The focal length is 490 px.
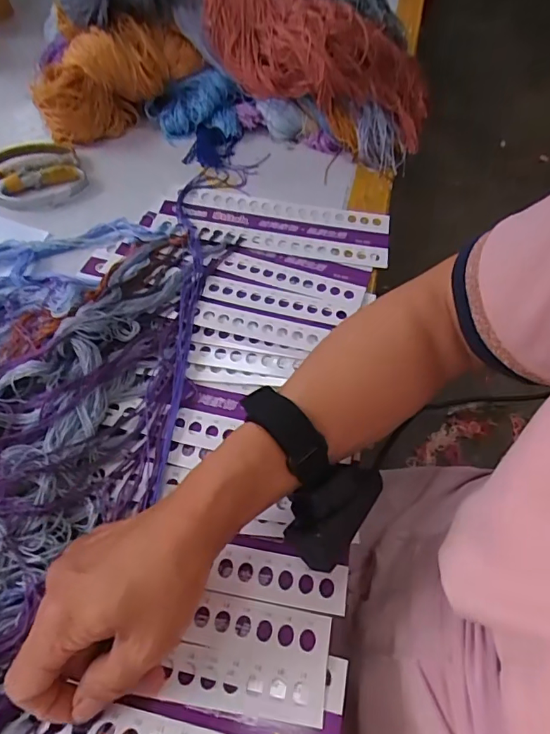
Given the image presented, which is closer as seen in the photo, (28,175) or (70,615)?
(70,615)

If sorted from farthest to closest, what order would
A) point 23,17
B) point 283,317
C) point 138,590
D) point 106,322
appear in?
1. point 23,17
2. point 283,317
3. point 106,322
4. point 138,590

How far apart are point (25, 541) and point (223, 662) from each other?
0.471 feet

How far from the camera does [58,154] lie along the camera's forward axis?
0.554m

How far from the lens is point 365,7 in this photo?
0.646m

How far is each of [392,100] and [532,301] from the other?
1.483 ft

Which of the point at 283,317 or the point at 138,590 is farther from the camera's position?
the point at 283,317

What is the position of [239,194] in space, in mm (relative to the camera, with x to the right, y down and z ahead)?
(-41, -196, 555)

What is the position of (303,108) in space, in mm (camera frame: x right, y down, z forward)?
(34, -314, 593)

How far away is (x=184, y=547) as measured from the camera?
25.0cm

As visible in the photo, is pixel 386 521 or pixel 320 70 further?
pixel 320 70

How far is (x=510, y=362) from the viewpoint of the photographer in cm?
29.0

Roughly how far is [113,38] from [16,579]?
563 millimetres

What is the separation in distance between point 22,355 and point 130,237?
163 millimetres

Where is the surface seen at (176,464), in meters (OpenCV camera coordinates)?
(-0.073, 0.072, 0.362)

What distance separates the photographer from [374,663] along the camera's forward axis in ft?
1.107

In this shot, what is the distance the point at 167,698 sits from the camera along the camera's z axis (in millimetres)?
276

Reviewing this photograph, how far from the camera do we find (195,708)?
271 millimetres

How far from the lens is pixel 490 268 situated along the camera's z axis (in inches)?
10.78

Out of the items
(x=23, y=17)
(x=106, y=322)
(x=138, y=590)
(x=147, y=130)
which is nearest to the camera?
(x=138, y=590)

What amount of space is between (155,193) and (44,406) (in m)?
0.298

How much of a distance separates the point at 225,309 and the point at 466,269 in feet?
0.717

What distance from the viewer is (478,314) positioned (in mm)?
285
